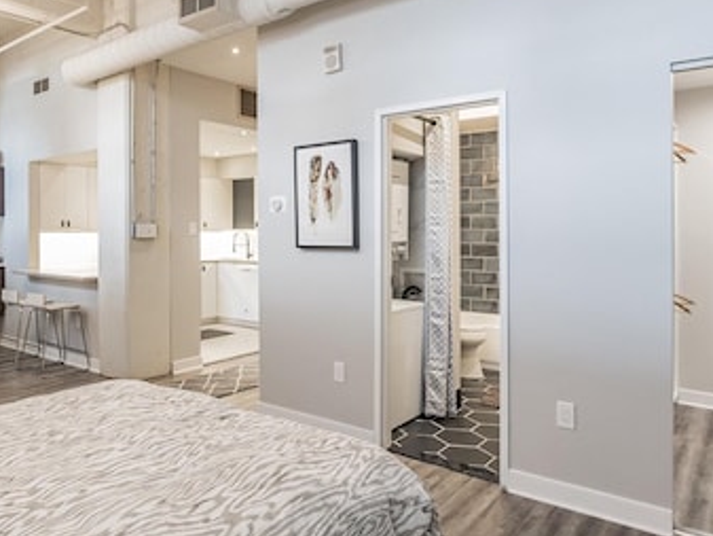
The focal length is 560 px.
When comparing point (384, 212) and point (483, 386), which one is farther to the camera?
point (483, 386)

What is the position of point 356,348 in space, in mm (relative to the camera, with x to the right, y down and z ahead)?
(-28, 517, 3680)

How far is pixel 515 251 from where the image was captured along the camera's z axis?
3115 mm

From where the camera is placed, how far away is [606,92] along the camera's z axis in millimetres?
2825

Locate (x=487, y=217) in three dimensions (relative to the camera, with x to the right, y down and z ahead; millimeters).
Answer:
(1332, -545, 6169)

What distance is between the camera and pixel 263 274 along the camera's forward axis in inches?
161

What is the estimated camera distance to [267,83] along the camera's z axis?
398 cm

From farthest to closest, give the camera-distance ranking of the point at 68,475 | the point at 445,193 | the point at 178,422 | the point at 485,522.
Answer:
the point at 445,193 → the point at 485,522 → the point at 178,422 → the point at 68,475

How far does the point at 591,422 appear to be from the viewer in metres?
2.93

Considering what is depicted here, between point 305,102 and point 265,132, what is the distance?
39 centimetres

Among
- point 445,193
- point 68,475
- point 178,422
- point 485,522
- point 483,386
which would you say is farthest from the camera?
point 483,386

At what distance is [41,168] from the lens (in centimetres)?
620

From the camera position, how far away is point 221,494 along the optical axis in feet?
4.65

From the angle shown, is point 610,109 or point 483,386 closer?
point 610,109

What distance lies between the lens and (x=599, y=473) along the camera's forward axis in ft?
9.56

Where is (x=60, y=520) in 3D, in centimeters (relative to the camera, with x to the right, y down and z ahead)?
(-70, 59, 125)

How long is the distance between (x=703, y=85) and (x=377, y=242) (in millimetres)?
2940

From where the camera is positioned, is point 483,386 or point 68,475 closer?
point 68,475

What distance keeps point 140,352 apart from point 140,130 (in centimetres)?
205

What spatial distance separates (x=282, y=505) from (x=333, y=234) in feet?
8.10

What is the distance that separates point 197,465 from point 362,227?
2.25m

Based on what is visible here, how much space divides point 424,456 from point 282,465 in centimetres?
209

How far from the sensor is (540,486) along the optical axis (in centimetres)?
307
